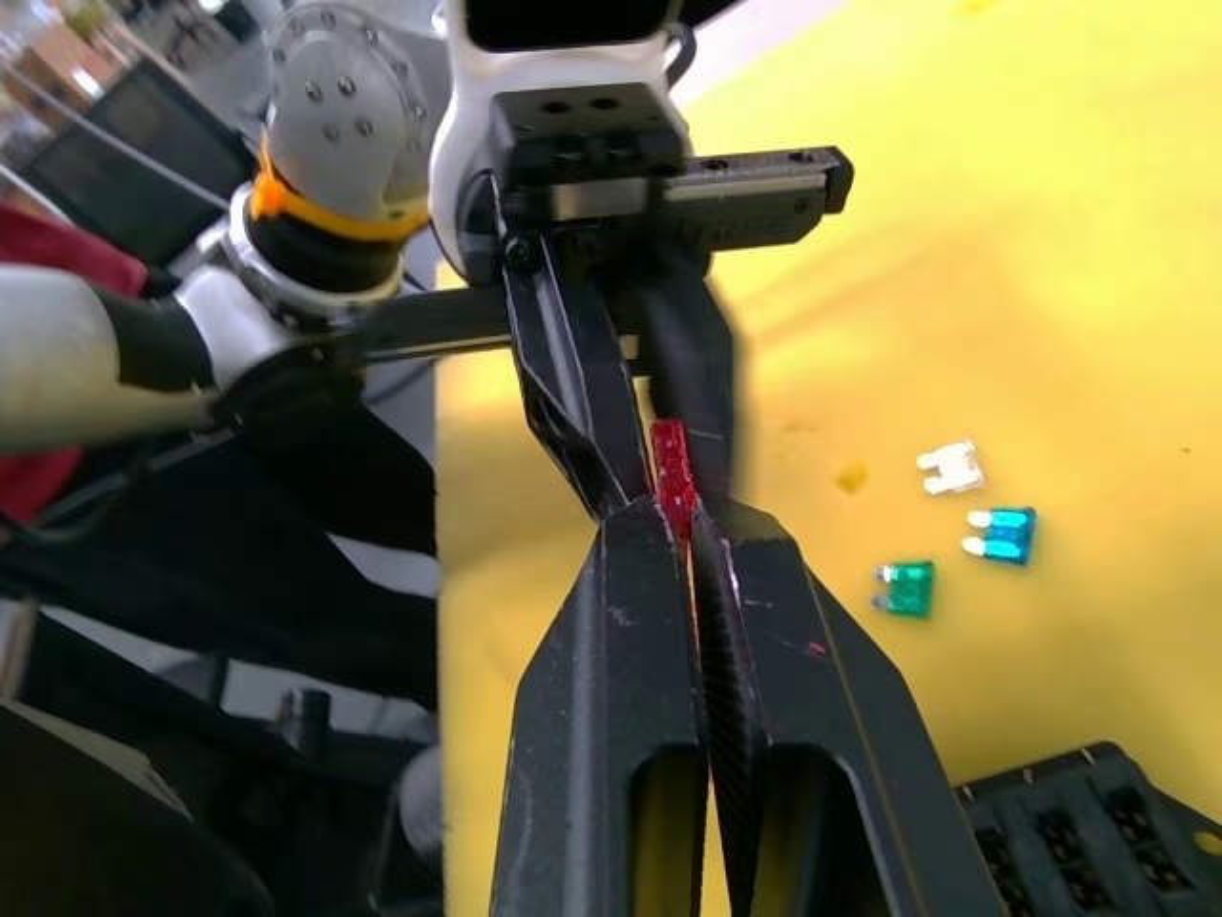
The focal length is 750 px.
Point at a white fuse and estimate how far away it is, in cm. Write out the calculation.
Position in the image: (948, 465)
Edges: (925, 475), (977, 462)
Span in pixels = √((977 − 925)² + (475 − 462)²) = 54 px
True span ≈ 1.7 cm
Distance = focal length × true span / span in pixels = 750 × 1.7 / 54 = 23.6 cm
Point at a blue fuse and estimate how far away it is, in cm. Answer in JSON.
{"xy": [1005, 533], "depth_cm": 22.6}
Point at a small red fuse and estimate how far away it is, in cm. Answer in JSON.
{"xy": [671, 480], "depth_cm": 9.6}
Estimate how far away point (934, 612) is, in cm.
23.1
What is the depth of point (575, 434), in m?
0.13
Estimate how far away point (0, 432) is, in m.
0.25
